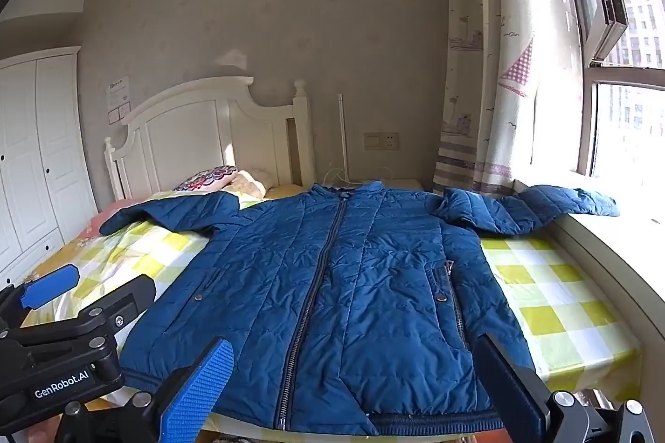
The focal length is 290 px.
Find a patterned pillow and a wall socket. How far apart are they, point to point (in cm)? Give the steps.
Patterned pillow: pixel (215, 178), depth ≈ 118.7 cm
Wall socket: pixel (376, 140), depth ≈ 136.3 cm
Difference in the image plane ≈ 78.3 cm
Depth difference = 136.3 - 118.7 = 17.6 cm
Distance = √(difference in the image plane² + depth difference²) = √(78.3² + 17.6²) = 80.3 cm
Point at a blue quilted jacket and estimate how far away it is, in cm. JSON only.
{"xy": [352, 304], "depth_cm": 33.9}
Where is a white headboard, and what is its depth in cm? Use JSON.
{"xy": [205, 124], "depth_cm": 131.5}
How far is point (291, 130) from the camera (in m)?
1.330
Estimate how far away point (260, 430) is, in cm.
27.3
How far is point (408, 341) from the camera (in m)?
0.279
